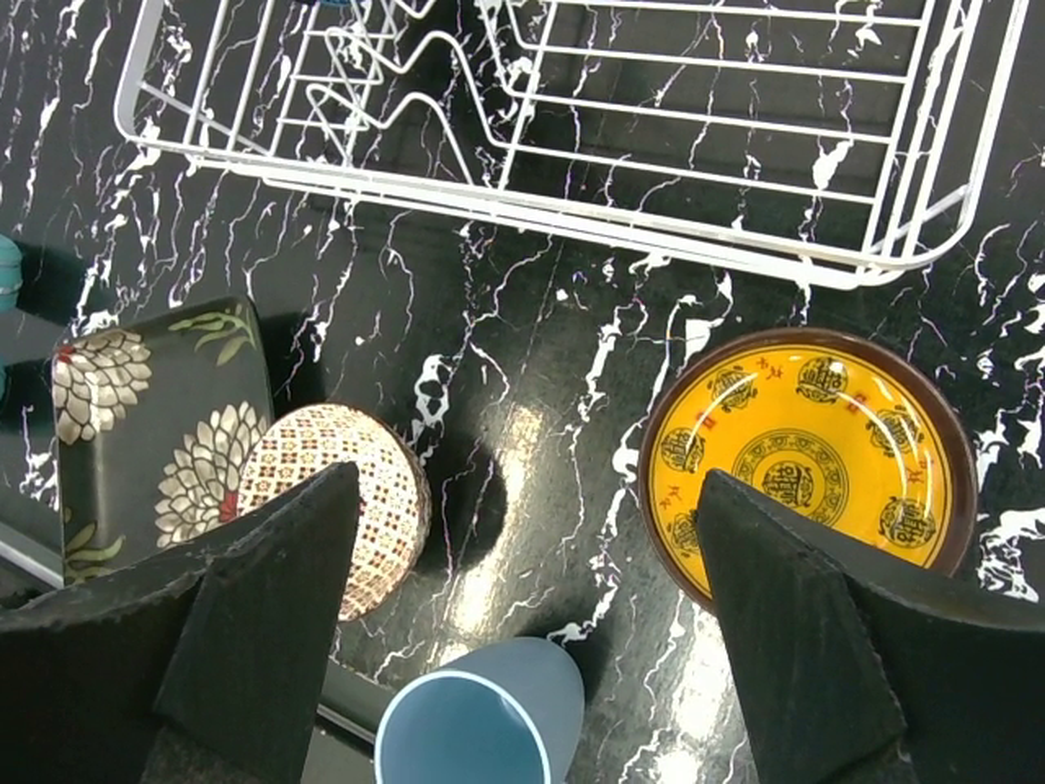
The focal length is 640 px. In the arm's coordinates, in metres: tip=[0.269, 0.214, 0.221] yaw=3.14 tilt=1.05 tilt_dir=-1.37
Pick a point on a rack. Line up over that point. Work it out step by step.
Rack: pixel (760, 138)
Spot straight below the gripper: (654, 484)
Error right in the image ≈ 0.063 m
Error up in the image ≈ 0.184 m
Image right, in the arm's axes = (cos(yaw), sin(yaw)) = (cos(3.14), sin(3.14)) = (-1.000, 0.002)
Image up, in the arm's axes = (-sin(yaw), cos(yaw)) = (-0.002, -1.000)
Move = error right × image right + error up × image up = 0.063 × (-1.000, 0.002) + 0.184 × (-0.002, -1.000) = (-0.063, -0.184) m
Target = tip + move = (0.269, 0.214) + (-0.063, -0.184) = (0.206, 0.030) m
Length of the move = √((-0.063)² + (-0.184)²) = 0.194 m
Lined up before the move (within 0.02 m)? 0.194 ≥ 0.02, so no
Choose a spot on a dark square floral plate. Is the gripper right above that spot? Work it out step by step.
Dark square floral plate: pixel (160, 399)
Spot straight below the gripper: (654, 484)
Error right in the image ≈ -0.346 m
Error up in the image ≈ 0.064 m
Image right, in the arm's axes = (cos(yaw), sin(yaw)) = (cos(3.14), sin(3.14)) = (-1.000, 0.002)
Image up, in the arm's axes = (-sin(yaw), cos(yaw)) = (-0.002, -1.000)
Move = error right × image right + error up × image up = -0.346 × (-1.000, 0.002) + 0.064 × (-0.002, -1.000) = (0.346, -0.065) m
Target = tip + move = (0.269, 0.214) + (0.346, -0.065) = (0.615, 0.149) m
Length of the move = √(0.346² + (-0.065)²) = 0.352 m
Lined up (within 0.02 m)? 0.352 ≥ 0.02, so no
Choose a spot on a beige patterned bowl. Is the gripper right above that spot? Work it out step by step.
Beige patterned bowl: pixel (317, 436)
Spot straight below the gripper: (654, 484)
Error right in the image ≈ -0.169 m
Error up in the image ≈ 0.028 m
Image right, in the arm's axes = (cos(yaw), sin(yaw)) = (cos(3.14), sin(3.14)) = (-1.000, 0.002)
Image up, in the arm's axes = (-sin(yaw), cos(yaw)) = (-0.002, -1.000)
Move = error right × image right + error up × image up = -0.169 × (-1.000, 0.002) + 0.028 × (-0.002, -1.000) = (0.169, -0.028) m
Target = tip + move = (0.269, 0.214) + (0.169, -0.028) = (0.438, 0.186) m
Length of the move = √(0.169² + (-0.028)²) = 0.171 m
Lined up (within 0.02 m)? 0.171 ≥ 0.02, so no
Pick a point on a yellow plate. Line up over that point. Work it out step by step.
Yellow plate: pixel (818, 417)
Spot straight below the gripper: (654, 484)
Error right in the image ≈ 0.081 m
Error up in the image ≈ 0.032 m
Image right, in the arm's axes = (cos(yaw), sin(yaw)) = (cos(3.14), sin(3.14)) = (-1.000, 0.002)
Image up, in the arm's axes = (-sin(yaw), cos(yaw)) = (-0.002, -1.000)
Move = error right × image right + error up × image up = 0.081 × (-1.000, 0.002) + 0.032 × (-0.002, -1.000) = (-0.081, -0.032) m
Target = tip + move = (0.269, 0.214) + (-0.081, -0.032) = (0.188, 0.182) m
Length of the move = √((-0.081)² + (-0.032)²) = 0.087 m
Lined up before the move (within 0.02 m)? 0.087 ≥ 0.02, so no
